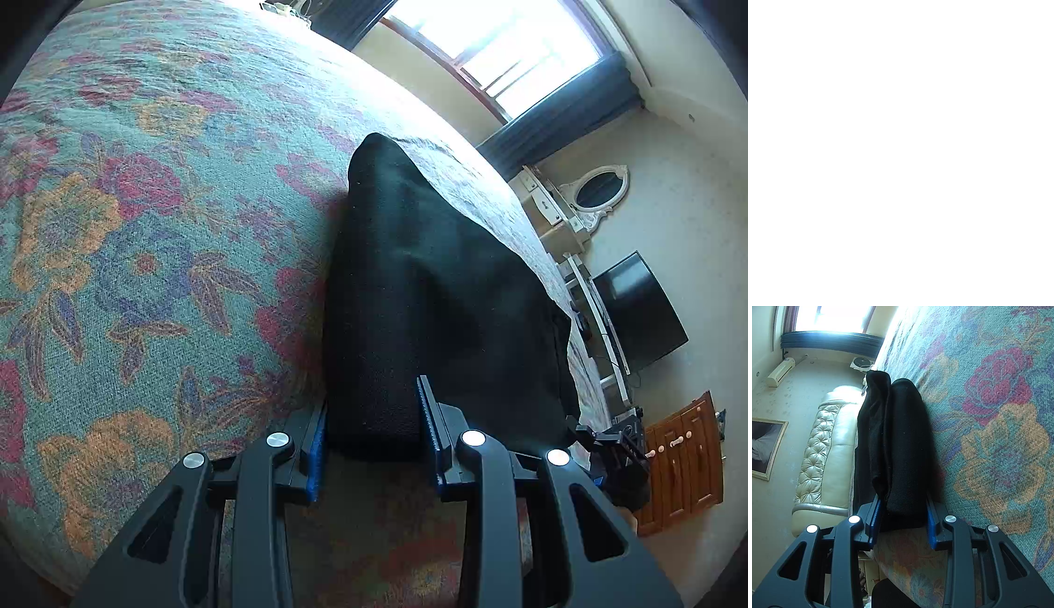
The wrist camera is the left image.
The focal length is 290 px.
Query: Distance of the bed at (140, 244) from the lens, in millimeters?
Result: Looks like 103 mm.
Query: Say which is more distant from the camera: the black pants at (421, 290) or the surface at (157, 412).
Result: The black pants at (421, 290) lies farther out.
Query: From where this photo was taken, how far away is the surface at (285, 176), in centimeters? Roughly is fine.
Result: The surface at (285, 176) sits about 19 cm away.
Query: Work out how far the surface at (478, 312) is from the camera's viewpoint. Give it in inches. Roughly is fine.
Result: 8 in.
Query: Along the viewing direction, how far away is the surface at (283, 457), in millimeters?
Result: Looks like 70 mm.
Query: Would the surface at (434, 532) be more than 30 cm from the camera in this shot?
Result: No.
